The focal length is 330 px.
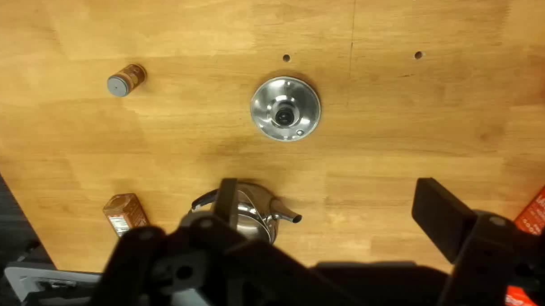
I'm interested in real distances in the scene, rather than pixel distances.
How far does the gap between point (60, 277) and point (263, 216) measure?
109.6 cm

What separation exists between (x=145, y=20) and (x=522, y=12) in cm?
43.9

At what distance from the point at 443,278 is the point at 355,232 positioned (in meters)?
0.490

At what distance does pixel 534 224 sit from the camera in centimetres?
47.7

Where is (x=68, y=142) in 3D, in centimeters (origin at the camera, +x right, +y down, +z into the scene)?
(-33.1, -1.6, 53.1)

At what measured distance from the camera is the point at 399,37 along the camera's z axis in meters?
0.394

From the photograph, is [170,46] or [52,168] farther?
[52,168]

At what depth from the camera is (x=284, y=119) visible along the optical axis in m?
0.440

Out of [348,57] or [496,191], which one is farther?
[496,191]

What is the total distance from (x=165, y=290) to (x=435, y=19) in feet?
1.318

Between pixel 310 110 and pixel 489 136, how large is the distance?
0.242 m

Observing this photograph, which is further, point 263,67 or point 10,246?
point 10,246

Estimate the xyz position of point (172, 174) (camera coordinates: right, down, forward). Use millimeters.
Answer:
(-165, 35, 541)

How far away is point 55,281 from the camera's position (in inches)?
47.21

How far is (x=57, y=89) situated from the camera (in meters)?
0.482

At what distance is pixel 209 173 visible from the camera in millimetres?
532

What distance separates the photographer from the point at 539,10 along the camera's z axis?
0.364 meters

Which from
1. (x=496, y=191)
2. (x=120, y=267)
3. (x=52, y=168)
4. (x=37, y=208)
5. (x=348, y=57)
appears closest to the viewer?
(x=120, y=267)

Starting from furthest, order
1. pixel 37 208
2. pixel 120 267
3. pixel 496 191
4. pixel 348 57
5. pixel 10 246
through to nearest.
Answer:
pixel 10 246 > pixel 37 208 > pixel 496 191 > pixel 348 57 > pixel 120 267

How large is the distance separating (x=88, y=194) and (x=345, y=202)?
0.449 m

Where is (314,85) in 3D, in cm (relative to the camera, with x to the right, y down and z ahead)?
(5.5, -9.0, 43.5)

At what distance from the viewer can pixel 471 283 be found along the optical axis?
7.8 cm

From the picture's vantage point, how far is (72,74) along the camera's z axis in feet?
1.532
